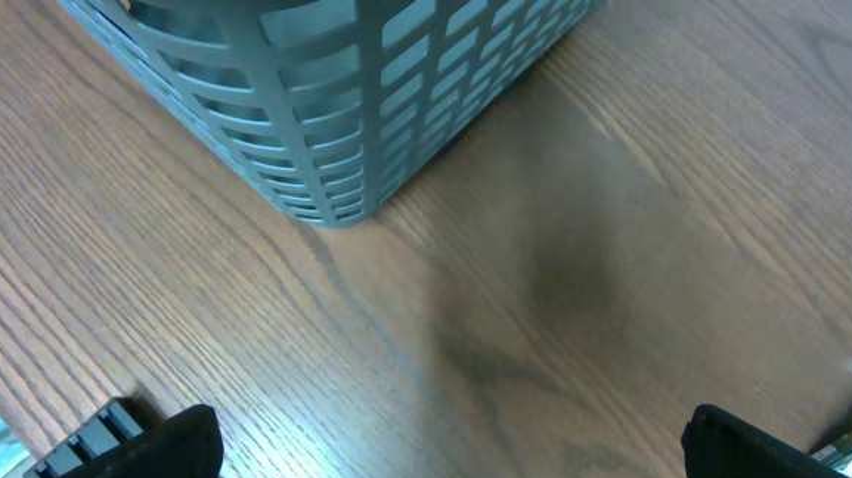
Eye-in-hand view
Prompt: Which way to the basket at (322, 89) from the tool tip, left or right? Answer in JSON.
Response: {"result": "left"}

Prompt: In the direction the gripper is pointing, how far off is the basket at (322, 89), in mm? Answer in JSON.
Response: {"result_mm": 96}

